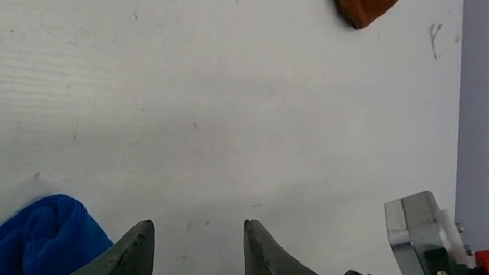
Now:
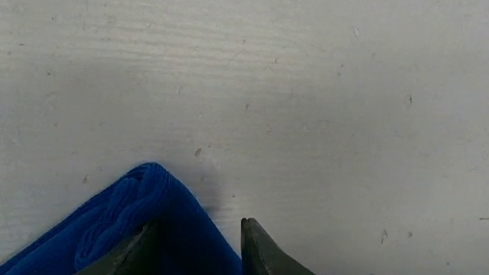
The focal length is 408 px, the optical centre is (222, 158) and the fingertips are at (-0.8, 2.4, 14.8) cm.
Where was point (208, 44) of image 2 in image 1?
[38, 90]
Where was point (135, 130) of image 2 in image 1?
out of view
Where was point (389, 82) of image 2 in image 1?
[179, 114]
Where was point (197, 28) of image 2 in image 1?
[28, 78]
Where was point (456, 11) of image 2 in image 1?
[218, 64]
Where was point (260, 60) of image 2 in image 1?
[82, 102]
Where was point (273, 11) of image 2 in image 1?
[89, 65]
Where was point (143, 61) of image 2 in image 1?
out of view
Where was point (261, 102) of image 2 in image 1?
[85, 133]
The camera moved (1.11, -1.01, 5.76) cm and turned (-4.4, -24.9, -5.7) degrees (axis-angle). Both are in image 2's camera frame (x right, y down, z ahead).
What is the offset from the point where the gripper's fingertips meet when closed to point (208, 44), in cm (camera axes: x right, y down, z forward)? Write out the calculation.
Match in image 1: (38, 90)
Lens distortion: small
Corrected for the turn = (38, 90) rotated by (4.4, 24.9, 5.7) degrees = (233, 56)
Shift in x = 233 - 208 = 25 px
Pixels from centre = 233 - 222 = 11 px
Depth = (focal length * move right - pixels from centre * move ahead) / shift = (408 * 1.11 - 11 * 5.76) / 25 = (452.88 - 63.36) / 25 = 389.52 / 25 = 15.6 cm
Right of the camera = (x - centre x) * depth / focal length = (208 - 222) * 15.6 / 408 = -0.5 cm
Down from the camera = (y - centre y) * depth / focal length = (44 - 158) * 15.6 / 408 = -4.4 cm
From the fingertips = (right, down, depth) - fingertips = (-0.5, -4.4, 15.6) - (-0.8, 2.4, 14.8) = (0.3, -6.8, 0.8) cm
Between the fingers? no
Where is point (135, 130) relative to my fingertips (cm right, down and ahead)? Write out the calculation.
Match in image 1: out of view, so can't triangulate
Estimated depth ~ 15.6 cm
Right of the camera = (x - centre x) * depth / focal length = (135 - 222) * 15.6 / 408 = -3.3 cm
Down from the camera = (y - centre y) * depth / focal length = (130 - 158) * 15.6 / 408 = -1.1 cm
From the fingertips = (right, down, depth) - fingertips = (-3.3, -1.1, 15.6) - (-0.8, 2.4, 14.8) = (-2.5, -3.5, 0.8) cm
Between the fingers? no
